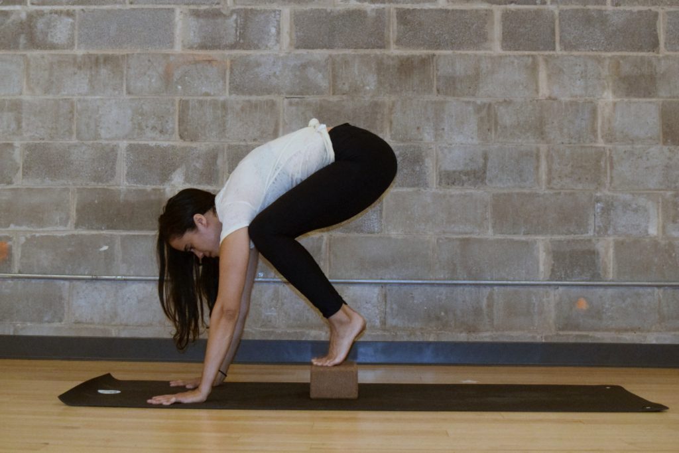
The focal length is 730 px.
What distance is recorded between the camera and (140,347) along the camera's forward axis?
13.4ft

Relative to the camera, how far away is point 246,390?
2904 mm

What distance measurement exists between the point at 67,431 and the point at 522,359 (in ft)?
8.43

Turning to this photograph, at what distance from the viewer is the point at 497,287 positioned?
159 inches

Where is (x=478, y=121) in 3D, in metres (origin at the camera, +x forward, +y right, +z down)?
(4.06, 0.77, -0.58)

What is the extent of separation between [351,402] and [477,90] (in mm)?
2116

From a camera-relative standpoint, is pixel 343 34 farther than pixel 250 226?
Yes

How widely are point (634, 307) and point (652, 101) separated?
1.14 m

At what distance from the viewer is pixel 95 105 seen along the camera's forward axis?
4145 millimetres

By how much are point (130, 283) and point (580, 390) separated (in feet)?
8.06

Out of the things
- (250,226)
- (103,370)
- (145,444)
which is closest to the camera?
(145,444)

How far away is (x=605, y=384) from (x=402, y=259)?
1279 mm

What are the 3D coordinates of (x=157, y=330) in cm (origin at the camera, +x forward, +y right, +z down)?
(411, -102, 58)

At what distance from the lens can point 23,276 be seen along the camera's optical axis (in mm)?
4109

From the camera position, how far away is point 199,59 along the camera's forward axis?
4.12 m

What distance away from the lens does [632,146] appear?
4055mm

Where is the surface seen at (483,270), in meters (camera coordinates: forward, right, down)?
(4.03, 0.79, 0.24)

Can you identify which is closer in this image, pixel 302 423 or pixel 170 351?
pixel 302 423

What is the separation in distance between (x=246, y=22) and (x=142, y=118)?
0.79m

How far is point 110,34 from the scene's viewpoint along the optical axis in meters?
4.15

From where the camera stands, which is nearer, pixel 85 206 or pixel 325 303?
pixel 325 303

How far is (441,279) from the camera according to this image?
4.03 metres

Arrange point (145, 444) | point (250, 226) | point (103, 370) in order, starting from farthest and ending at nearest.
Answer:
point (103, 370)
point (250, 226)
point (145, 444)
